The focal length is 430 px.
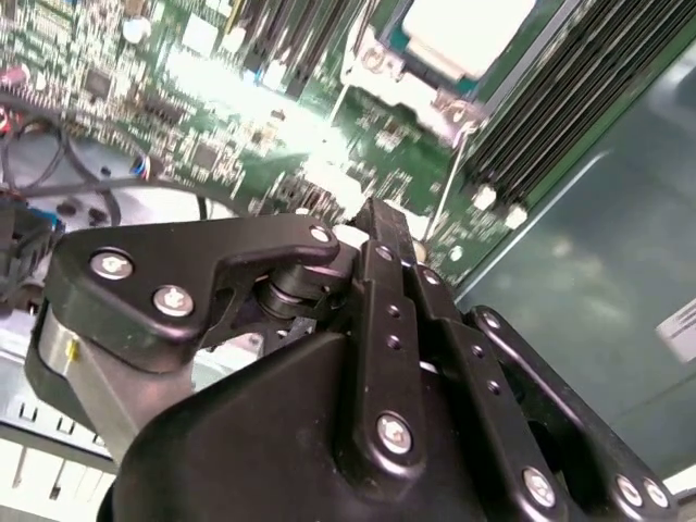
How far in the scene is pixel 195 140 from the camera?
0.221 meters

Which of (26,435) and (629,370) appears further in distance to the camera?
(629,370)

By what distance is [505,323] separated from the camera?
12.6cm

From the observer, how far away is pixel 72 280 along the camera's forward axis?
66 mm

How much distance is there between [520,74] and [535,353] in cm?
13.7

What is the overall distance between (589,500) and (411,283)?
67 millimetres

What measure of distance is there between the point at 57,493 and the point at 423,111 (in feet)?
1.800

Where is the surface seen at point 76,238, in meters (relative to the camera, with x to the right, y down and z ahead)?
(-0.047, -0.003, 0.074)

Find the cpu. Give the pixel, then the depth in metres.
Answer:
(468, 27), 0.180 metres

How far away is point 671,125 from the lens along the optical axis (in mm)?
178

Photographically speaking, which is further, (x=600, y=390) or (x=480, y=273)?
(x=600, y=390)

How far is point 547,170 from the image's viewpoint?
0.217m

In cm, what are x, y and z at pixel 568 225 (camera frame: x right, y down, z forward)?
(11.0, -1.6, 21.3)

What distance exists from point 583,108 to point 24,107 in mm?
269

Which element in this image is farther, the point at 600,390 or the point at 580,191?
the point at 600,390

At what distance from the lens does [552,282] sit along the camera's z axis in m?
0.237

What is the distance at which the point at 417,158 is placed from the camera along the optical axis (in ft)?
0.726

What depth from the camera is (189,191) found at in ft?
0.750
